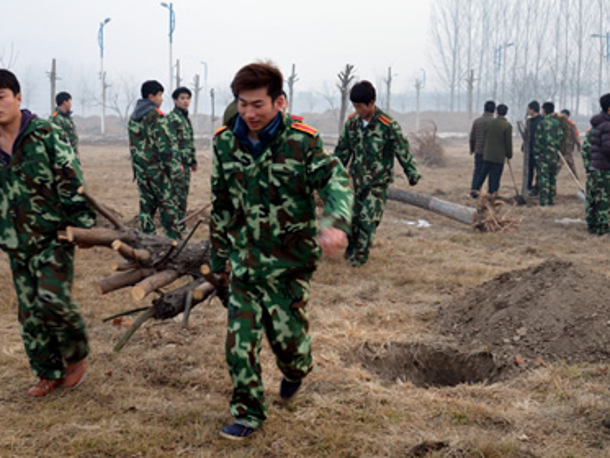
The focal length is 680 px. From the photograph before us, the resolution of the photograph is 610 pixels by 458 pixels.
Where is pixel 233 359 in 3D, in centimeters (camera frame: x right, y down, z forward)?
(-35, 62, 324)

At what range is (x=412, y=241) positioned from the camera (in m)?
9.02

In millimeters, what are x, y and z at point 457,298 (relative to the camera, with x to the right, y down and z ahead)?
(1281, 589, 5858)

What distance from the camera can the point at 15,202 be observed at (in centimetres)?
345

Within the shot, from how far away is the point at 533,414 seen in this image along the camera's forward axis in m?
3.68

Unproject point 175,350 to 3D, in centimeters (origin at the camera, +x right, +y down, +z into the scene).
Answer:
(-90, 85, 469)

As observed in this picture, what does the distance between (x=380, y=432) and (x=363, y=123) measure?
13.4 feet

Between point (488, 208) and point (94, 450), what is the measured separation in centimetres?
788

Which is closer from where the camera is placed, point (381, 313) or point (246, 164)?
point (246, 164)

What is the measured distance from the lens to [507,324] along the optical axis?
4.99 m

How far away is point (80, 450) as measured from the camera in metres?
3.21

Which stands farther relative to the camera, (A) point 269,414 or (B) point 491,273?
(B) point 491,273

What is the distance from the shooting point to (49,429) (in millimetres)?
3427

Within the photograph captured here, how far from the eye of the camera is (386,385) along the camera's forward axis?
425 centimetres

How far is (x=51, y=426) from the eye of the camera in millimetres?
3477

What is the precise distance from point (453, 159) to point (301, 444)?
21.9 meters

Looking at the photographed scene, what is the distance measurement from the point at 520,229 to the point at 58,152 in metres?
8.05

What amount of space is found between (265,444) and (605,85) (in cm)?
6312

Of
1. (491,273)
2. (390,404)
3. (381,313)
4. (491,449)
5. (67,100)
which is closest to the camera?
(491,449)

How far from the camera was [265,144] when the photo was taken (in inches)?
127

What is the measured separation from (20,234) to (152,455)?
133 centimetres

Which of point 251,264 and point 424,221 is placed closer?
point 251,264

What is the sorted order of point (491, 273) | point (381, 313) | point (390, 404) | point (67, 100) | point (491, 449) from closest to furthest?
point (491, 449)
point (390, 404)
point (381, 313)
point (491, 273)
point (67, 100)
